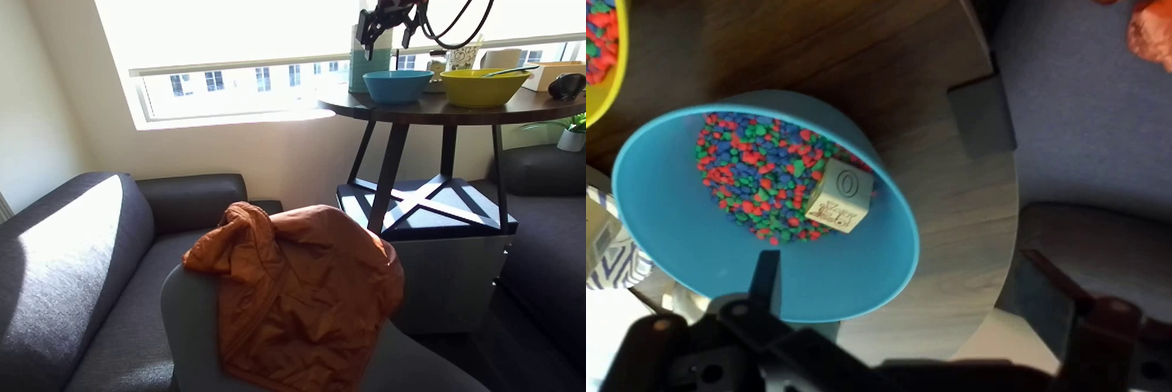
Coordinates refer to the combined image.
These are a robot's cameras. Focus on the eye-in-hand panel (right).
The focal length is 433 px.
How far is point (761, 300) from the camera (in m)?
0.12
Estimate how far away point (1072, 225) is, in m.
1.05
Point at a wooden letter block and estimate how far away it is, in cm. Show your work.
Position in the image: (840, 196)
Endpoints: (829, 227), (855, 166)
Span in pixels = √((855 - 829)² + (227 - 166)²) = 66 px
Real span ≈ 4.0 cm
Depth = focal length · real span / span in pixels = 433 · 4.0 / 66 = 26.2 cm
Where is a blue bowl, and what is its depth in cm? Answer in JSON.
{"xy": [665, 188], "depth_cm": 27.4}
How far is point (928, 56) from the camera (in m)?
0.22
